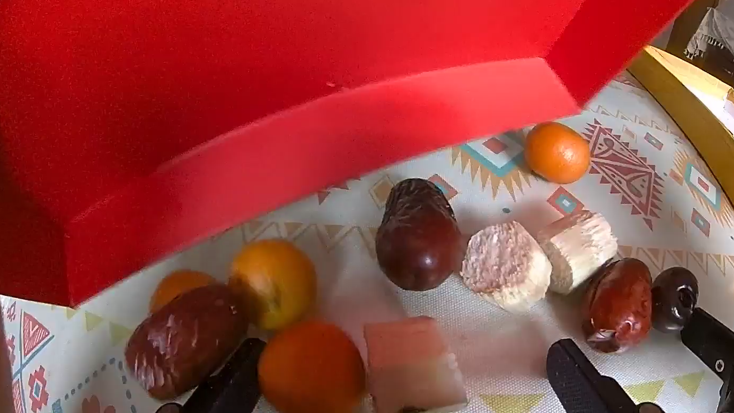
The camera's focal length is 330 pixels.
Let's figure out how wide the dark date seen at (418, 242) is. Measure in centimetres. Roughly 3.1 cm
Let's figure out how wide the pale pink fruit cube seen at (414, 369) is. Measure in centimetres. Roughly 2.4 cm
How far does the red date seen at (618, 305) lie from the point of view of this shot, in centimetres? Roughly 9.4 cm
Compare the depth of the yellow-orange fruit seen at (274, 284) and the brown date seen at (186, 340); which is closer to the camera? The brown date
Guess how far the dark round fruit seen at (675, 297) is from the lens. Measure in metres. Roughly 0.098 m
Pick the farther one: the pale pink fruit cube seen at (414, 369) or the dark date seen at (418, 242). The dark date
